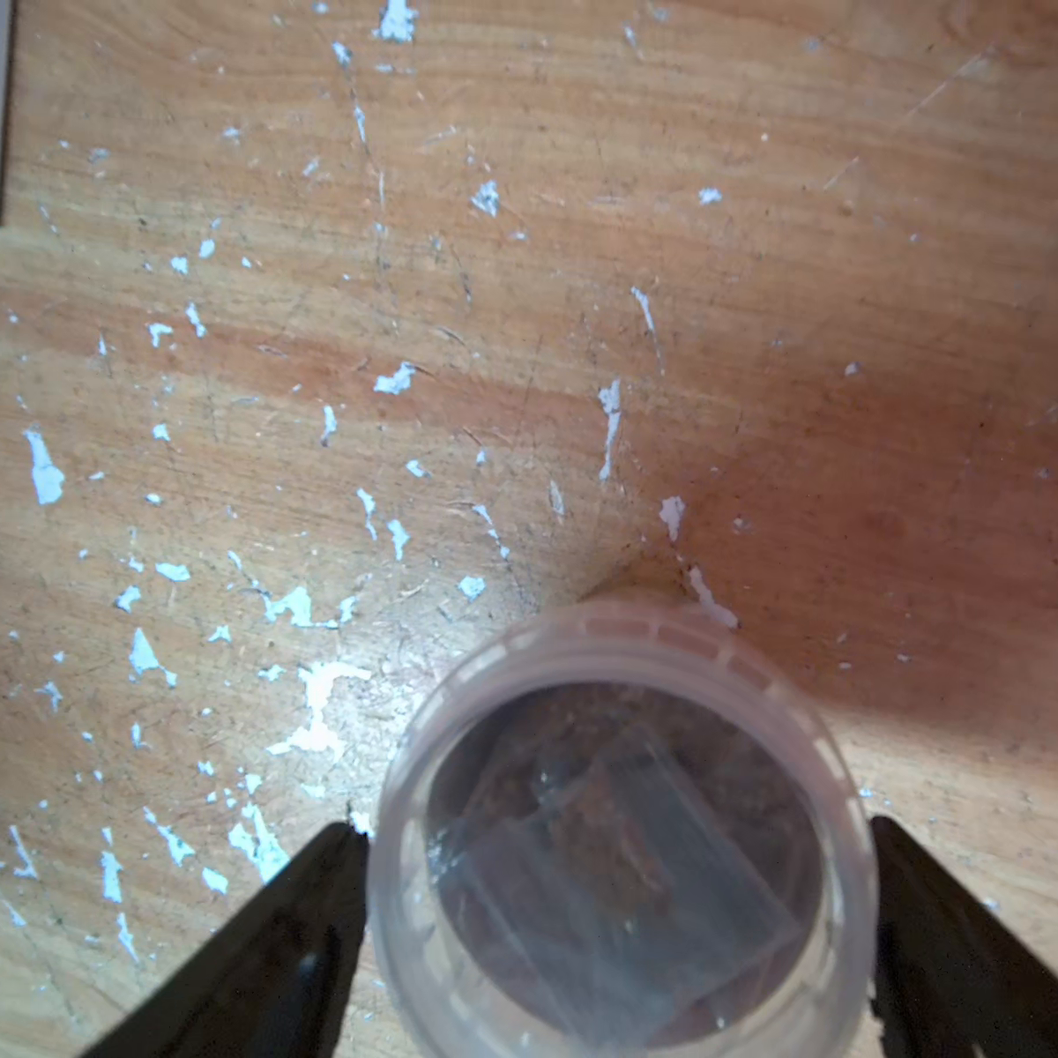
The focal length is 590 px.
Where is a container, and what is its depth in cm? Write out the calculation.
Pixel: (617, 927)
Opposite edges: (379, 828), (867, 828)
Size in pixels = 867 - 379 = 488 px
Actual size ≈ 6.7 cm
Depth = focal length * actual size / size in pixels = 590 * 6.7 / 488 = 8.1 cm
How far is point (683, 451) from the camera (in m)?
0.137
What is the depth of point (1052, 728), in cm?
13.2
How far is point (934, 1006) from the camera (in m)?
0.077
